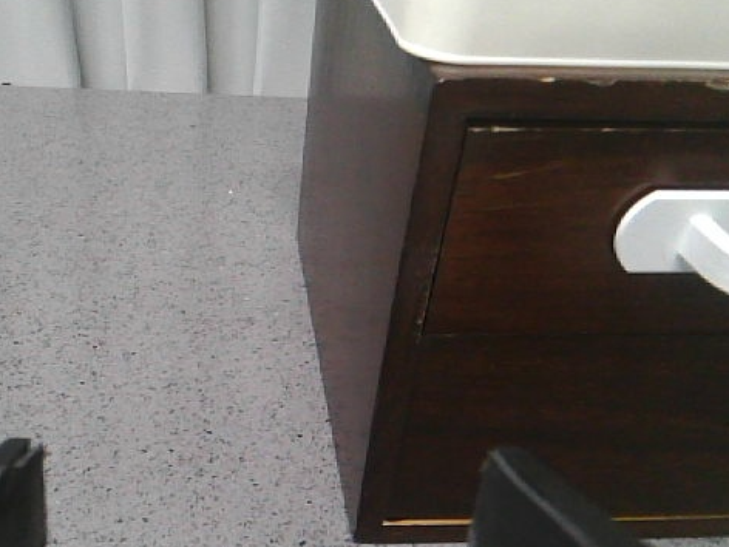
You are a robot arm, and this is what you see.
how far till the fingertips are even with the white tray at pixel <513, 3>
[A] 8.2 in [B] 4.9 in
B
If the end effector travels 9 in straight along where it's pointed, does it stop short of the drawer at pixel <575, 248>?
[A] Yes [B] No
B
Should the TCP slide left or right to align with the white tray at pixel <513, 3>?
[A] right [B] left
A
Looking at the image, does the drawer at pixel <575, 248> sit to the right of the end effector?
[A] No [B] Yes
B
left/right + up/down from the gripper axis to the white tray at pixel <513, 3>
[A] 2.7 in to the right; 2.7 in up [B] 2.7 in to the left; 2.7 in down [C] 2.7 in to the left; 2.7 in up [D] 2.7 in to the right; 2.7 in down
A
